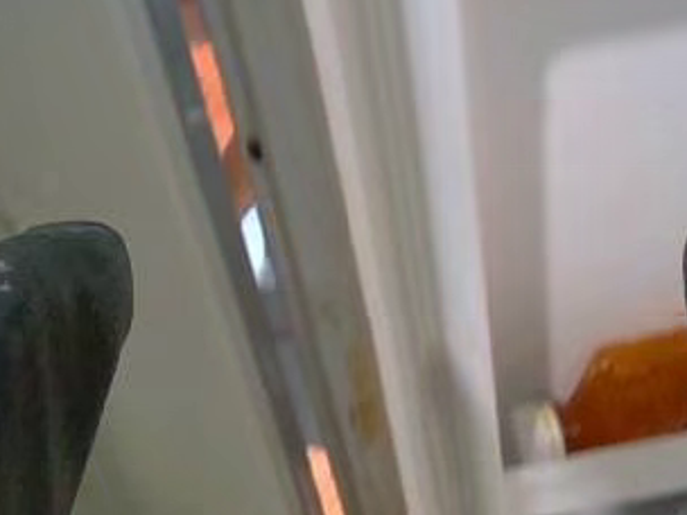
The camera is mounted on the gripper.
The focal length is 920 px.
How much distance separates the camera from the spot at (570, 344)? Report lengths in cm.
about 38.3 cm
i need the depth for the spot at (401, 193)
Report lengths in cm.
about 23.8 cm
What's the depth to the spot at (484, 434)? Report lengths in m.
about 0.285 m
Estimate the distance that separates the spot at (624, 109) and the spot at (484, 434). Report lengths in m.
about 0.122 m
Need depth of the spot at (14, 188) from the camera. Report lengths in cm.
about 35.2 cm
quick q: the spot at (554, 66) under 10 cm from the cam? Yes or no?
no
